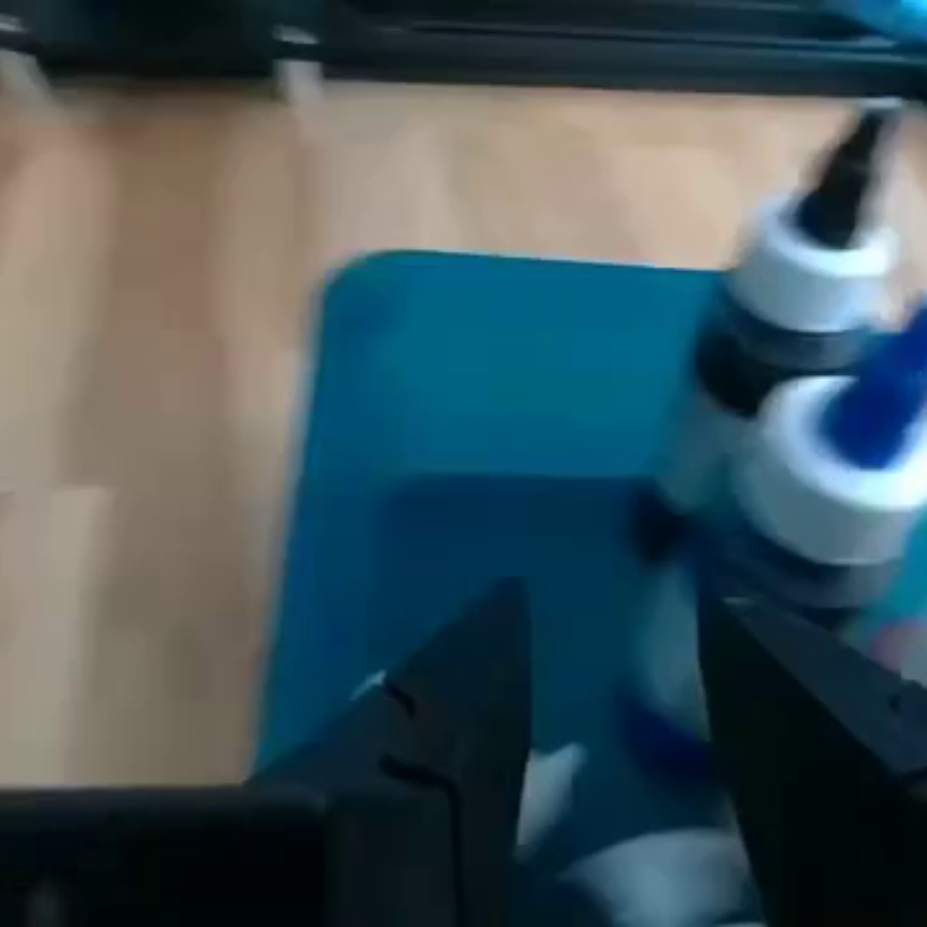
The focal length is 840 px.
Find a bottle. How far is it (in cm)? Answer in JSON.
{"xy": [843, 472], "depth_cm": 11.8}
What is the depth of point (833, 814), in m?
0.068
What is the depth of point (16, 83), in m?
0.316
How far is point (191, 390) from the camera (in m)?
0.238
